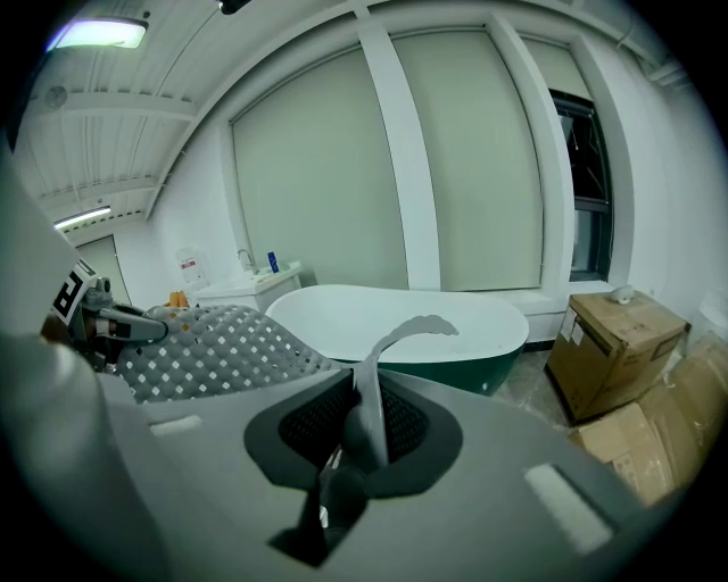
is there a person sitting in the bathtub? no, the bathtub has nobody in it.
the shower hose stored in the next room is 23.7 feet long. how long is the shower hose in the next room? the shower hose is 23.7 feet long.
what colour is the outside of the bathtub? the outside of the bathtub is dark green.
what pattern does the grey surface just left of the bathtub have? it has a repeating pattern of small pale diamond-like spots.
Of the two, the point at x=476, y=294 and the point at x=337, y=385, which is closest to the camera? The point at x=337, y=385.
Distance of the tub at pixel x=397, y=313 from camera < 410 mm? No.
